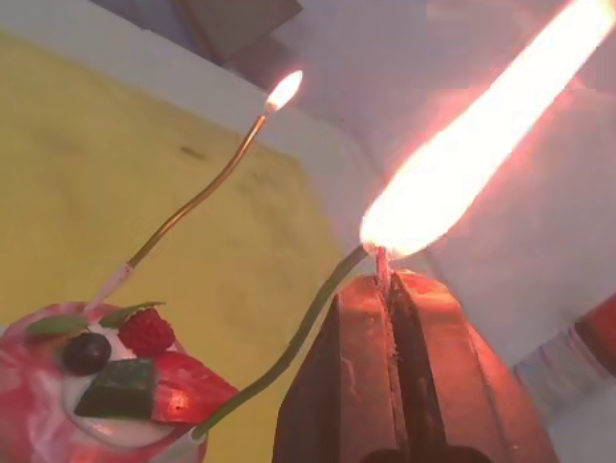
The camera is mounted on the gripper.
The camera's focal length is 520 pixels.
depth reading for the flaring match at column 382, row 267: 9cm.
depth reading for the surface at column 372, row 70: 89cm.
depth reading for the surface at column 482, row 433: 6cm.
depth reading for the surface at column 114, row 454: 17cm.
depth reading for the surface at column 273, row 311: 38cm.
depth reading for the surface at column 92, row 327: 20cm.
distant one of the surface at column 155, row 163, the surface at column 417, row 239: The surface at column 155, row 163.
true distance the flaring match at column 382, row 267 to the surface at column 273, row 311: 30cm.
